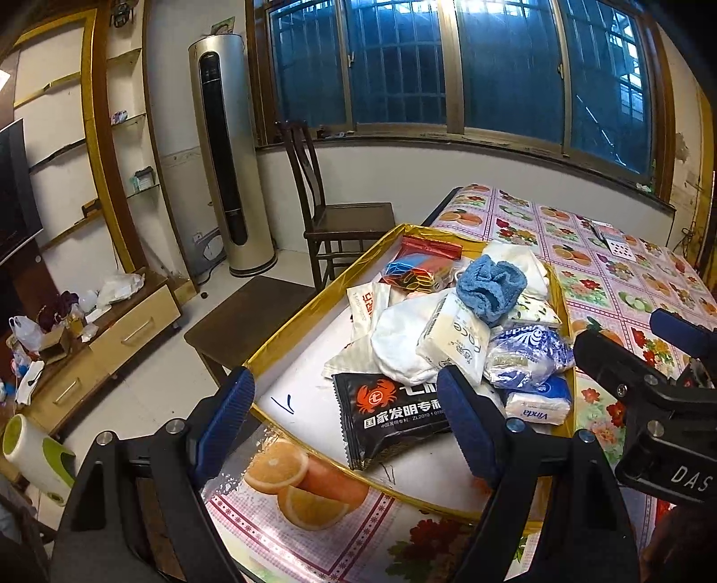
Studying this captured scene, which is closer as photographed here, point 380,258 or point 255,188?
point 380,258

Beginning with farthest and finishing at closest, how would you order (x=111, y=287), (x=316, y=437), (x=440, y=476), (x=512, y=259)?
(x=111, y=287) > (x=512, y=259) > (x=316, y=437) > (x=440, y=476)

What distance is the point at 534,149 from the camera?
40.72 inches

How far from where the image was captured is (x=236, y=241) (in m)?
1.809

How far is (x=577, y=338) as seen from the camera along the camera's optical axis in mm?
93

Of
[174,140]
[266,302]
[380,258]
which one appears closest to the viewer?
[380,258]

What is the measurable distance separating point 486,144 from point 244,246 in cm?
165.0

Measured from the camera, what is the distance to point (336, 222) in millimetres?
1303

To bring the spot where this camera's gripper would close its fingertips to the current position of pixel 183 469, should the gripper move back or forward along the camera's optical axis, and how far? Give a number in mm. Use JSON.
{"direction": "back", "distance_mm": 80}

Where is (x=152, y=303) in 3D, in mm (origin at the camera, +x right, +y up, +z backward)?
(-1043, -49, -1237)

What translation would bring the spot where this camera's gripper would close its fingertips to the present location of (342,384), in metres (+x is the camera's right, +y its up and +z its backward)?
(-0.002, -0.028, -0.055)

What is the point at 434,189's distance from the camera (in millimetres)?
1376

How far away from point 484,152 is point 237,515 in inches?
60.28

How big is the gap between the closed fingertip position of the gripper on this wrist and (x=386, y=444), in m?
0.058

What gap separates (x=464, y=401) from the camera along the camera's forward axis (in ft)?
0.263

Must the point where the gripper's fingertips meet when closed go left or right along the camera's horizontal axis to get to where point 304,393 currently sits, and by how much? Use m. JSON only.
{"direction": "left", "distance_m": 0.032}

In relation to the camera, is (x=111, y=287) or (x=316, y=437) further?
(x=111, y=287)

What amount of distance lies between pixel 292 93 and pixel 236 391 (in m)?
2.135

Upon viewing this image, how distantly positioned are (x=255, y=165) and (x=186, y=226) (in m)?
0.667

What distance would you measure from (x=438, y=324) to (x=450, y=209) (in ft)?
1.473

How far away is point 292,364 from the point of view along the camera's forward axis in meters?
0.232

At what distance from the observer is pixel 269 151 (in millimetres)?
1737

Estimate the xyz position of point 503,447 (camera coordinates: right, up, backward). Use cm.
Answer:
(4.4, -4.2, -5.8)

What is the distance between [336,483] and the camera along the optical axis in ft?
0.490

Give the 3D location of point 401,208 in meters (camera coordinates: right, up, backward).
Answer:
(0.330, 0.498, -1.534)

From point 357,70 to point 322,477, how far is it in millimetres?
1937
